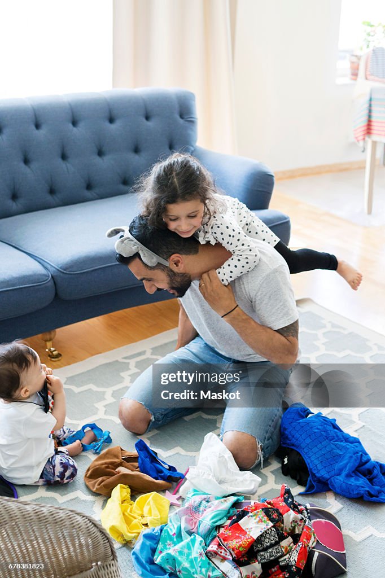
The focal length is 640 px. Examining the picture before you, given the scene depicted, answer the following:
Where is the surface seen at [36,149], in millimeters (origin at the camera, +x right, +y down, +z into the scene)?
(-684, -610, 2795)

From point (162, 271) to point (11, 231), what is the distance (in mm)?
1116

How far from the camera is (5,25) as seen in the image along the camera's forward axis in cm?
335

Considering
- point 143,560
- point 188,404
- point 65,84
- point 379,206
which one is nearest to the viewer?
point 143,560

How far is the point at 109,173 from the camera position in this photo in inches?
117

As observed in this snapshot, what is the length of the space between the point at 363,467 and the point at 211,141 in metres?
3.02

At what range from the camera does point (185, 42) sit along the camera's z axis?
160 inches

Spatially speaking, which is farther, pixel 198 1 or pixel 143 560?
pixel 198 1

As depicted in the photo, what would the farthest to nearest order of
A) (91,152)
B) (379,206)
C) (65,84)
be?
(379,206)
(65,84)
(91,152)

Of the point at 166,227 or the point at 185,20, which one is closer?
the point at 166,227

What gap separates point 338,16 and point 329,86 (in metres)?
0.51

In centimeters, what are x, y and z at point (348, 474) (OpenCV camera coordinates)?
(44, 53, 182)

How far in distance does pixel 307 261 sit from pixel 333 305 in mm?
715

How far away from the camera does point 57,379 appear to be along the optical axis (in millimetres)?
1916

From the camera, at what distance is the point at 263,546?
1.52m

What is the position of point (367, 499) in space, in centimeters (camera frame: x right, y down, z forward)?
(49, 59, 179)

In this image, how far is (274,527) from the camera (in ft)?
5.08

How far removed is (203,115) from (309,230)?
1.12 metres

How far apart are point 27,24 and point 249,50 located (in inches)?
67.7

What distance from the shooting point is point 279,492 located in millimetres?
1849

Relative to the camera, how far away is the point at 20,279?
2262mm

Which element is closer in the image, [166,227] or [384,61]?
[166,227]

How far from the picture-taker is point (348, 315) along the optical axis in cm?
291
